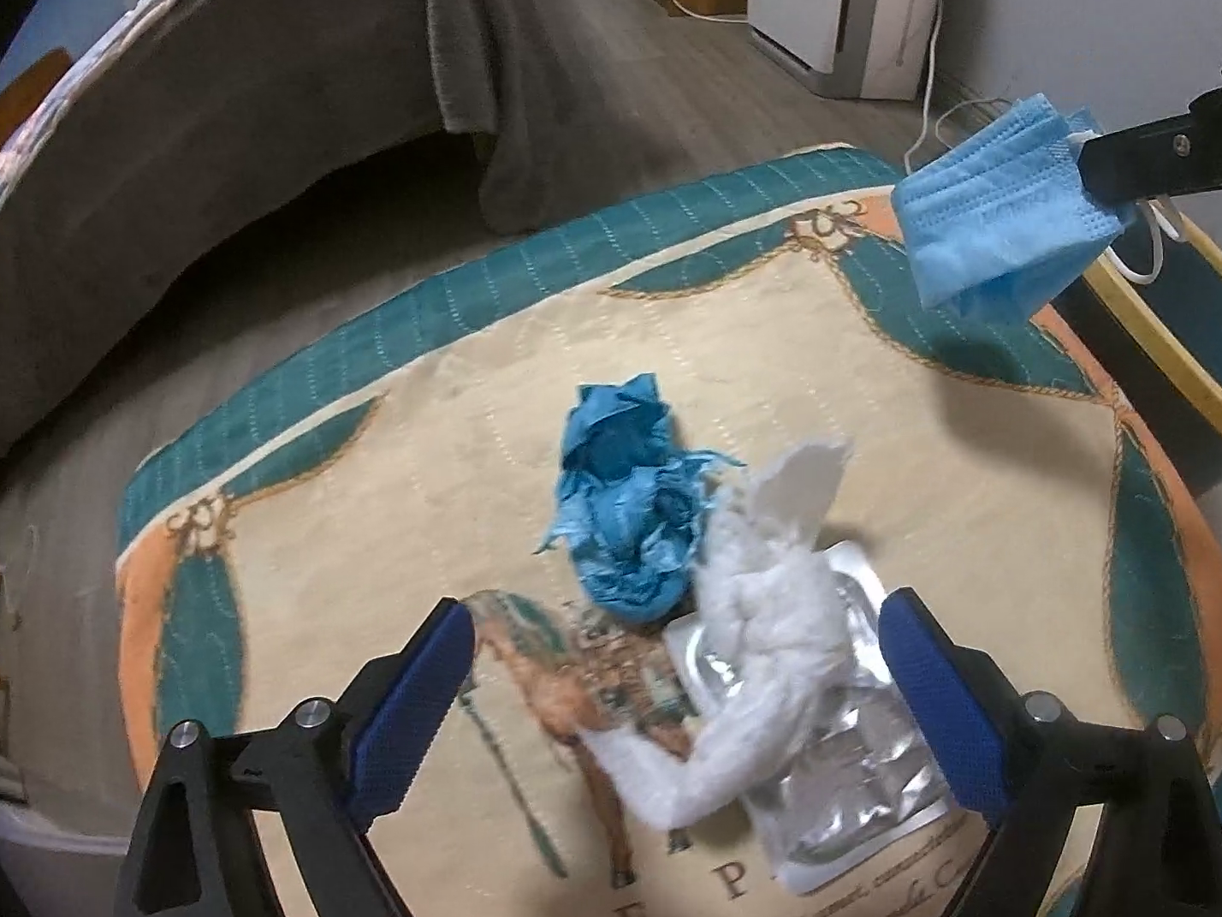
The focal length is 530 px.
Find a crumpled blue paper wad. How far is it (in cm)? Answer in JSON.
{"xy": [631, 516], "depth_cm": 14.4}
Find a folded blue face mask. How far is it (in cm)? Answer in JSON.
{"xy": [994, 221], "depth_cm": 12.7}
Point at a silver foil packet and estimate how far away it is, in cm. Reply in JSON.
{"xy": [849, 790], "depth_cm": 12.5}
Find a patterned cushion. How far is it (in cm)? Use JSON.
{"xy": [421, 491], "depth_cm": 18.2}
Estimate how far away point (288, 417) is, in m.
0.19
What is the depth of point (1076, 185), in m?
0.10
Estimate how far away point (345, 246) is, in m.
0.61
